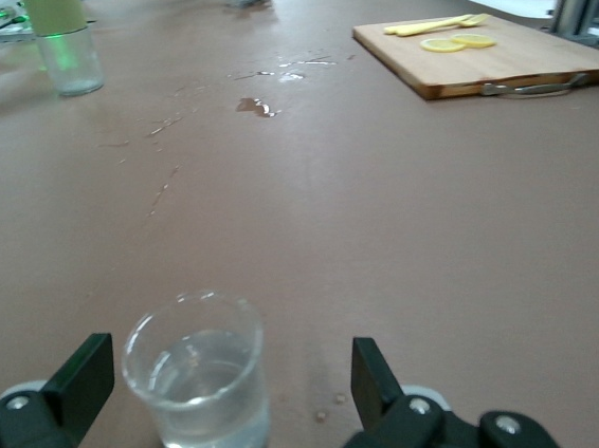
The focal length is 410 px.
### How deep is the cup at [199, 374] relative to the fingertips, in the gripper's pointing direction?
About 0.02 meters

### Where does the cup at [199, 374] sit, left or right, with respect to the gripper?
Left

